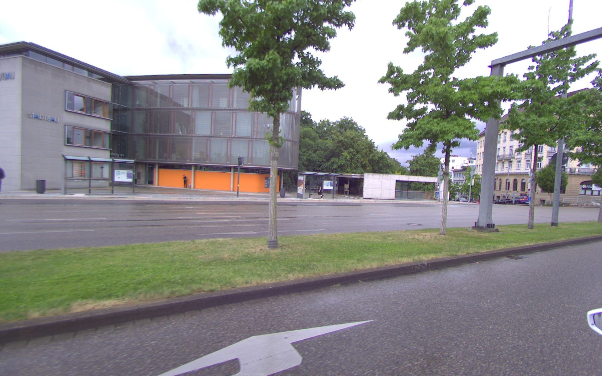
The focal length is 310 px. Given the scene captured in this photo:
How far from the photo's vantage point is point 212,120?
38.1 metres

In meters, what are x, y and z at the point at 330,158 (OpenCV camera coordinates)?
(4.14, -4.59, 46.75)

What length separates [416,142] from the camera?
9.66 meters

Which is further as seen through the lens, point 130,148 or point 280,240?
point 130,148

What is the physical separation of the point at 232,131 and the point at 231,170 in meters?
4.70

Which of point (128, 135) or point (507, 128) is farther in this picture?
point (128, 135)

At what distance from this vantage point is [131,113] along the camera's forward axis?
1578 inches

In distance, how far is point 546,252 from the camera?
7.84 m

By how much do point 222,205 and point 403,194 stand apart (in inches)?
1069

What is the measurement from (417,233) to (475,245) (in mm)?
2197

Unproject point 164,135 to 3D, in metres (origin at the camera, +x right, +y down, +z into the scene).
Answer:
(-17.43, -6.58, 38.81)

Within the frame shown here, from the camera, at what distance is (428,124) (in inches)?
363

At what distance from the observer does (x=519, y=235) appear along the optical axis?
9821mm

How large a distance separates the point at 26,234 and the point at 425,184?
53337 millimetres

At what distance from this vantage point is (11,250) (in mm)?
6286

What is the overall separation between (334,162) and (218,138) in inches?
694

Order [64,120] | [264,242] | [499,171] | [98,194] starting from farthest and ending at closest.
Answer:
[499,171], [64,120], [98,194], [264,242]

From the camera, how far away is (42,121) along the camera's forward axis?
28.5 metres

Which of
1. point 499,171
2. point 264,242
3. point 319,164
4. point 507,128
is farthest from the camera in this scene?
point 499,171

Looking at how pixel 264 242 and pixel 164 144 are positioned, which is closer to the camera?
pixel 264 242

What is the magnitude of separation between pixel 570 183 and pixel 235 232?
69289 mm

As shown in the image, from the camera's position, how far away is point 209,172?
39791 mm

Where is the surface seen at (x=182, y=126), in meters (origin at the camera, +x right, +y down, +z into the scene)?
(-14.92, -7.56, 38.18)
